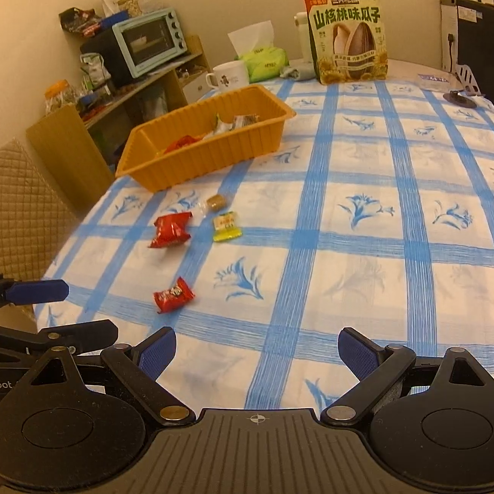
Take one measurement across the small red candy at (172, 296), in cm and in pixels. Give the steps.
Physical size ≈ 3.8 cm
Edge pixels: (156, 306), (189, 287)
Size in pixels = √((189 - 156)² + (306 - 287)²) = 38 px
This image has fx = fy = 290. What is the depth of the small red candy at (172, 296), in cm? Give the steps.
Depth = focal length · physical size / size in pixels = 290 · 3.8 / 38 = 29.0 cm
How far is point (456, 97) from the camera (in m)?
0.463
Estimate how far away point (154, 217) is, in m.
0.385
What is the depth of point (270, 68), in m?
0.673
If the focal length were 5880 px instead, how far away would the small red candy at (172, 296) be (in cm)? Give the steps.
Depth = focal length · physical size / size in pixels = 5880 · 3.8 / 38 = 588.0 cm
